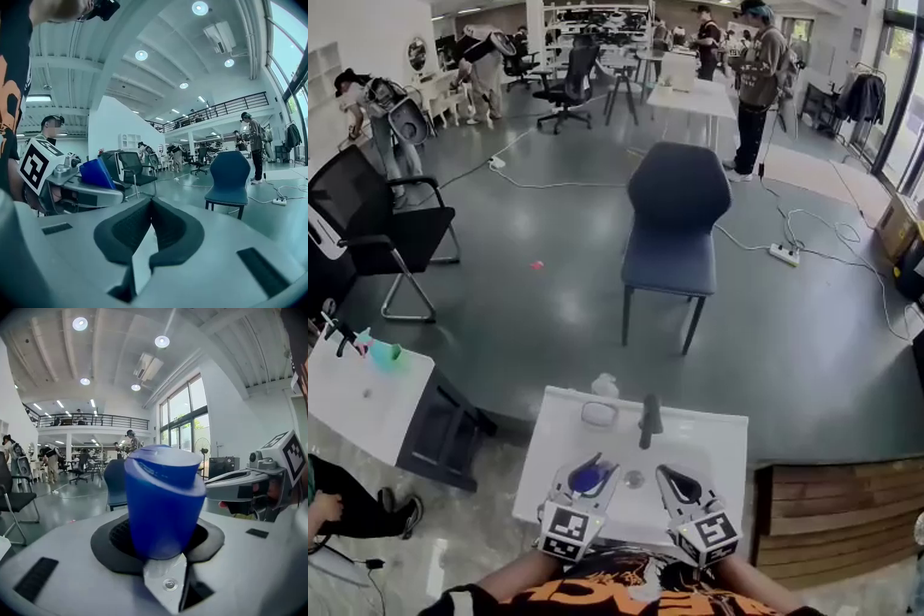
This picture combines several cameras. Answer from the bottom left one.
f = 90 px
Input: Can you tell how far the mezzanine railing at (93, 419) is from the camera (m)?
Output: 4.90
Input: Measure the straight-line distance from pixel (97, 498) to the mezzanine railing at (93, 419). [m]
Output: 5.40
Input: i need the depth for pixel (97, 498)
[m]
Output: 1.75
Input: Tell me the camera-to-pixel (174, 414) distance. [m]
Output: 4.56
